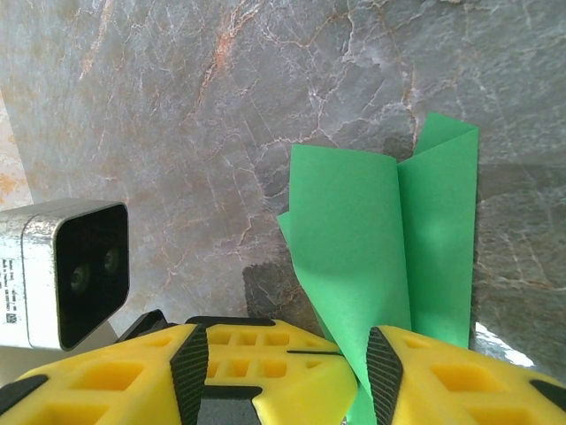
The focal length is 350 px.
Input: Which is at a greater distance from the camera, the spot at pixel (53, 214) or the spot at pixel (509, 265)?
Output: The spot at pixel (53, 214) is the more distant one.
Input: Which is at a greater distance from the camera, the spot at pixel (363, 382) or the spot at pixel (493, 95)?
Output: The spot at pixel (363, 382) is the more distant one.
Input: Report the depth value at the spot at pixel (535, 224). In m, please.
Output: Looks like 0.081 metres.
